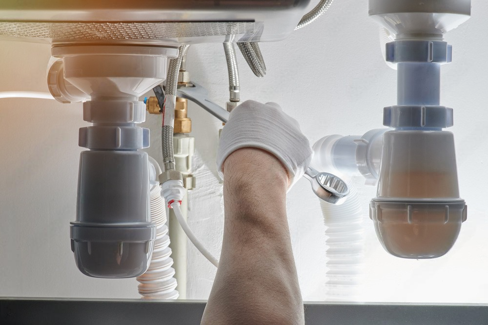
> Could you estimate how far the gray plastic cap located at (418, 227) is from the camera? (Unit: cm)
66.1 centimetres
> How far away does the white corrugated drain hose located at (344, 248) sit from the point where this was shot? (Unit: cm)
88.9 centimetres
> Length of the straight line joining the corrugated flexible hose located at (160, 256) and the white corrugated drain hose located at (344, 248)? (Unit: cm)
24.2 centimetres
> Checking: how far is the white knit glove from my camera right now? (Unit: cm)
76.0 centimetres
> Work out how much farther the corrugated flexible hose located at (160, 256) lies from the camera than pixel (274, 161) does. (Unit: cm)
12.0 centimetres
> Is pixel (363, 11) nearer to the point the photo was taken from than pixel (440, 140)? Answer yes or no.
No
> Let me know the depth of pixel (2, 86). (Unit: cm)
95.5 centimetres
